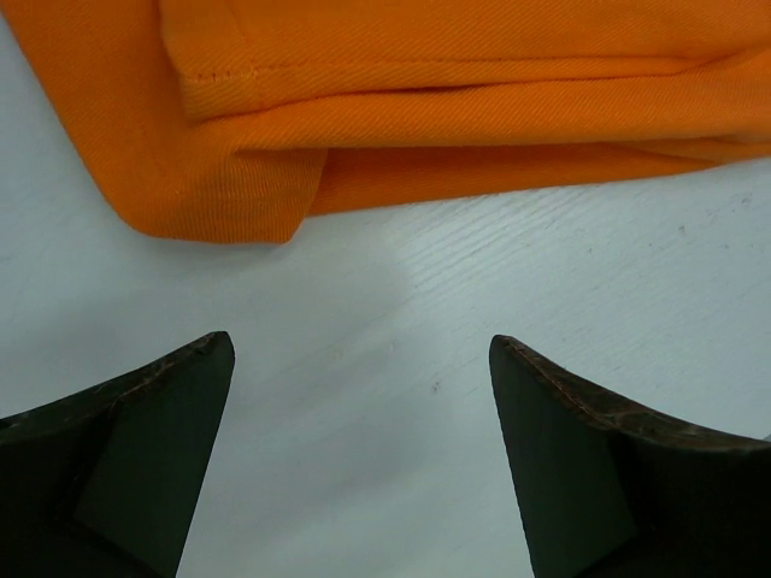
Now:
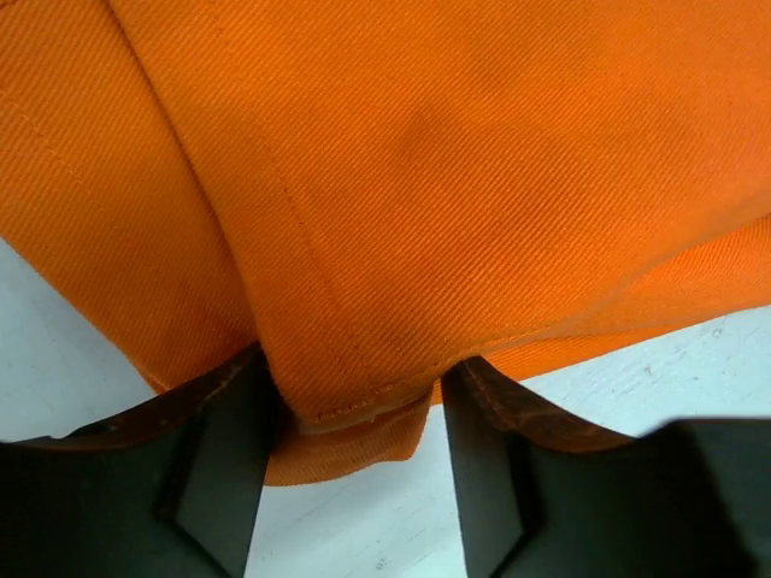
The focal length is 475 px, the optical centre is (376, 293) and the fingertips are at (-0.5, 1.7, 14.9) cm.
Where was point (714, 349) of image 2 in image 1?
[743, 219]
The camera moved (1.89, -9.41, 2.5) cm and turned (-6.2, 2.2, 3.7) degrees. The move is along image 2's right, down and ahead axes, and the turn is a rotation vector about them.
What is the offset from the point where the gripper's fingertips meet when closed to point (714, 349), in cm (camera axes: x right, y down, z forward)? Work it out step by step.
Same point in image 1: (743, 219)
Lens distortion: small
Without the rotation = (743, 219) rotated by (6.2, -2.2, -3.7) degrees = (716, 145)
Disparity in y = 145 - 349 = -204 px
Pixels from centre = 145 - 293 = -148 px
Depth = (focal length * move down - pixels from centre * move ahead) / disparity = (475 * (-9.41) - (-148) * 2.5) / (-204) = (-4469.75 - (-370)) / (-204) = -4099.75 / (-204) = 20.1 cm
Right of the camera ≈ 14.6 cm
Down from the camera ≈ 2.4 cm
Offset = (right, down, depth) - fingertips = (14.6, 2.4, 20.1) - (-0.5, 1.7, 14.9) = (15.1, 0.7, 5.2) cm
Between the fingers? no
